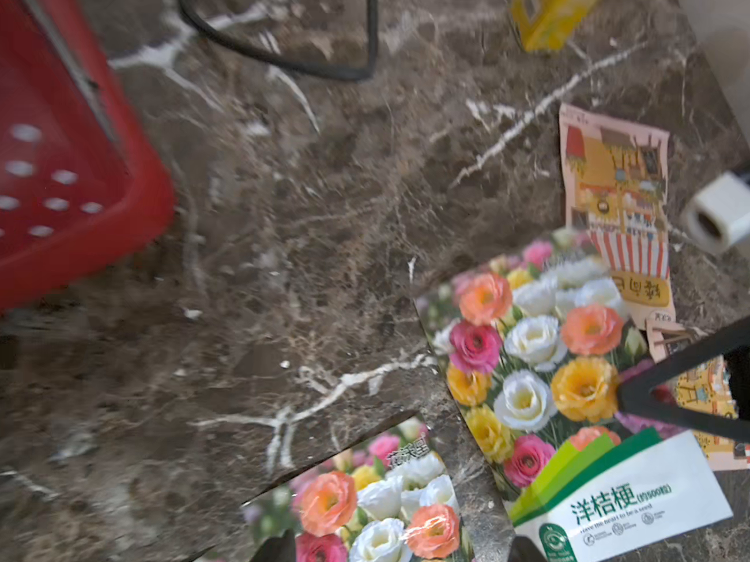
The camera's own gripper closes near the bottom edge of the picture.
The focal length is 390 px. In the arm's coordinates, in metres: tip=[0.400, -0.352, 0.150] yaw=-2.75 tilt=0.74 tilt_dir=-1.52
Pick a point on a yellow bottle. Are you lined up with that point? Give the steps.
Yellow bottle: at (549, 17)
Where the gripper would land if it went straight down: (327, 485)
Error right in the image ≈ 0.150 m
Error up in the image ≈ 0.317 m
Image right, in the arm's axes = (cos(yaw), sin(yaw)) = (cos(-2.75), sin(-2.75)) = (-0.924, -0.382)
Image up, in the arm's axes = (-sin(yaw), cos(yaw)) = (0.382, -0.924)
Move = error right × image right + error up × image up = 0.150 × (-0.924, -0.382) + 0.317 × (0.382, -0.924) = (-0.018, -0.350) m
New position = tip + move = (0.400, -0.352) + (-0.018, -0.350) = (0.382, -0.702) m
Distance to move = √((-0.018)² + (-0.350)²) = 0.350 m
Lined up (within 0.02 m)? 0.350 ≥ 0.02, so no
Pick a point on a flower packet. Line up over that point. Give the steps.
Flower packet: at (530, 329)
Where the gripper would land if it went straight down: (327, 485)
Error right in the image ≈ 0.118 m
Error up in the image ≈ 0.086 m
Image right, in the arm's axes = (cos(yaw), sin(yaw)) = (cos(-2.75), sin(-2.75)) = (-0.924, -0.382)
Image up, in the arm's axes = (-sin(yaw), cos(yaw)) = (0.382, -0.924)
Move = error right × image right + error up × image up = 0.118 × (-0.924, -0.382) + 0.086 × (0.382, -0.924) = (-0.076, -0.125) m
New position = tip + move = (0.400, -0.352) + (-0.076, -0.125) = (0.324, -0.477) m
Distance to move = √((-0.076)² + (-0.125)²) = 0.146 m
Lined up before moving (within 0.02 m)? 0.146 ≥ 0.02, so no
